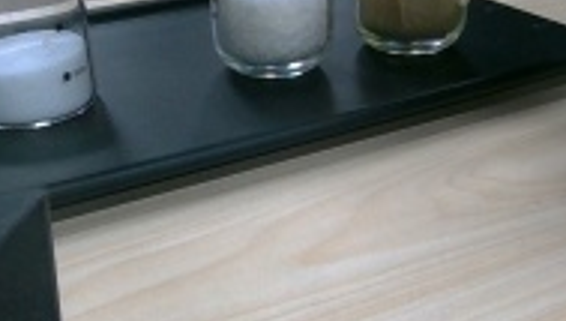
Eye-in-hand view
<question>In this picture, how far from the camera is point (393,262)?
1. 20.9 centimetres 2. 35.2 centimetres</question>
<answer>1</answer>
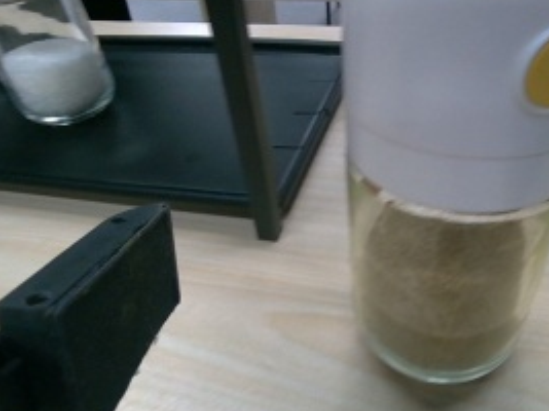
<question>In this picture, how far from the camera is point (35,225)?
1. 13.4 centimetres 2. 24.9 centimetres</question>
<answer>2</answer>
